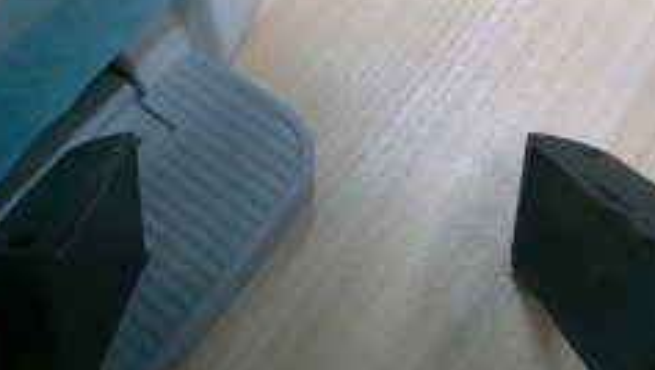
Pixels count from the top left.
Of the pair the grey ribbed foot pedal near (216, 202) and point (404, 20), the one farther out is point (404, 20).
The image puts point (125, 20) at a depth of 10.1 cm.
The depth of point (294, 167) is 11.8 cm.
